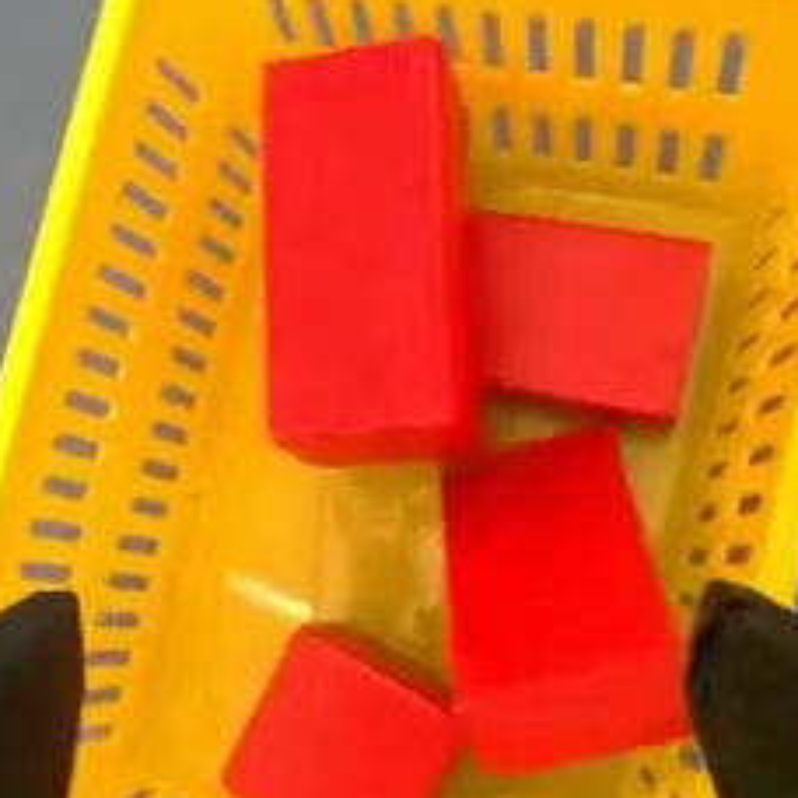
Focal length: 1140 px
Which of the red bar block @ 565,628 or the red rectangular solid block @ 369,295 has the larger y coordinate if y increases upward in the image?
Answer: The red rectangular solid block.
If this image loads line by line from the top down, which of the red bar block @ 565,628 or the red rectangular solid block @ 369,295 appears on screen first?
Answer: The red rectangular solid block.
To touch the red bar block @ 565,628 and then the red rectangular solid block @ 369,295, should the gripper travel to the left or right?
Answer: Left.
